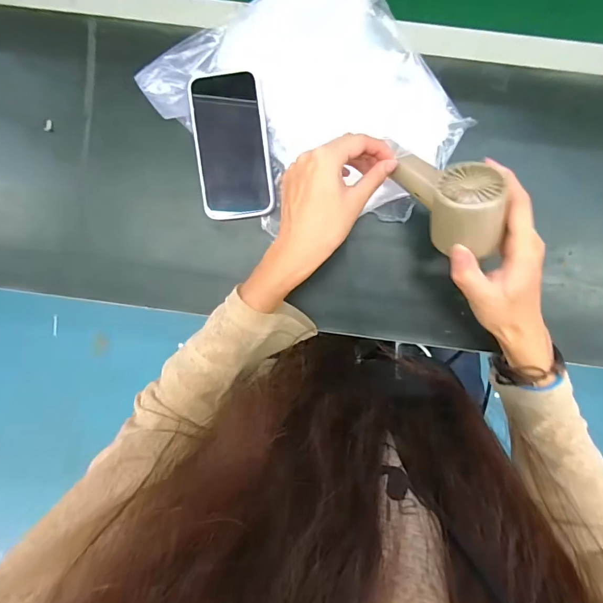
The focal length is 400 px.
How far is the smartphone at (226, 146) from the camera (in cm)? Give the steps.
Opposite edges: (222, 73), (243, 218)
Physical size across the view ≈ 15.5 cm
Apparent size = √((243 − 222)² + (218 − 73)²) = 147 px
Distance = focal length × physical size / apparent size = 400 × 15.5 / 147 = 42.2 cm
